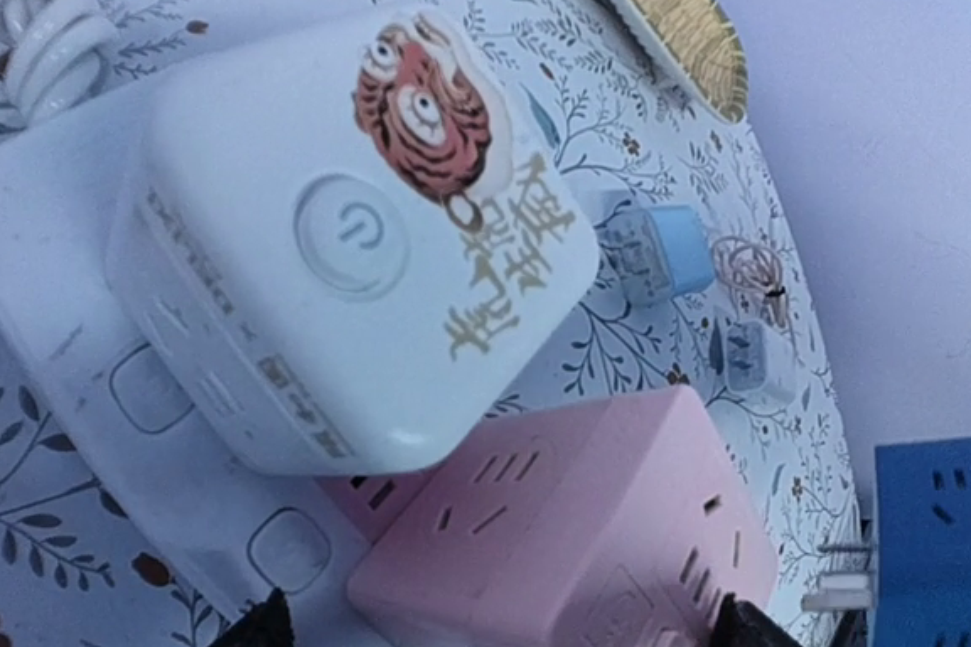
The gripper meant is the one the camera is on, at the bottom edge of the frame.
Prompt: how far ahead along the gripper direction is the tiger sticker
Use a full sentence.
Response: Projected onto the approach axis, the distance from the fingertips to the tiger sticker comes to 1.5cm.

Prompt: For the tool to point directly at the pink cube at (574, 540), does it move up or down in the camera picture? Use a full sentence.
Response: The gripper, to aim squarely at the pink cube at (574, 540), must move in the image up.

Prompt: Is the pink cube at (574, 540) further left than the gripper is?
Response: No.

Prompt: How far is the blue cube at (960, 558) from where the fingertips are? Use a full sentence.
Response: From the fingertips, the distance to the blue cube at (960, 558) comes to 10.3cm.

Prompt: Is the tiger sticker leftwards compared to the claw?
Response: Yes.

